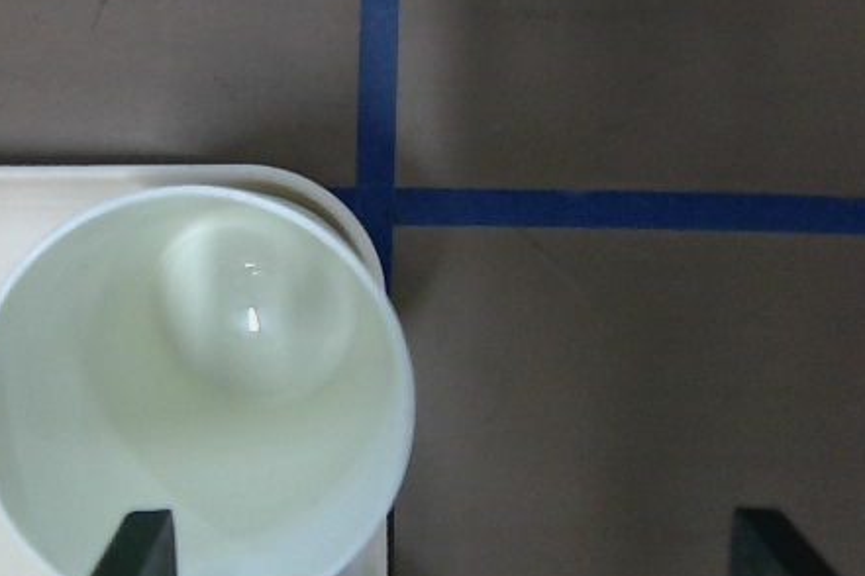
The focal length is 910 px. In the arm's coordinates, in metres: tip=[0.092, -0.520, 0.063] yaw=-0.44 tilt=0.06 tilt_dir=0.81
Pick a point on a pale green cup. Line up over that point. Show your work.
Pale green cup: pixel (195, 396)
Where the gripper would land: (436, 405)
Offset right in the picture ≈ -0.060 m
Offset up in the picture ≈ 0.007 m
Picture right, in the arm's axes = (cos(yaw), sin(yaw)) = (cos(-0.44), sin(-0.44)) = (0.905, -0.426)
Picture up, in the arm's axes = (-sin(yaw), cos(yaw)) = (0.426, 0.905)
Move = offset right × picture right + offset up × picture up = -0.060 × (0.905, -0.426) + 0.007 × (0.426, 0.905) = (-0.051, 0.032) m
New position = tip + move = (0.092, -0.520) + (-0.051, 0.032) = (0.041, -0.488) m
Distance to move = √((-0.051)² + 0.032²) = 0.060 m
Lined up before the move (within 0.02 m)? 0.060 ≥ 0.02, so no
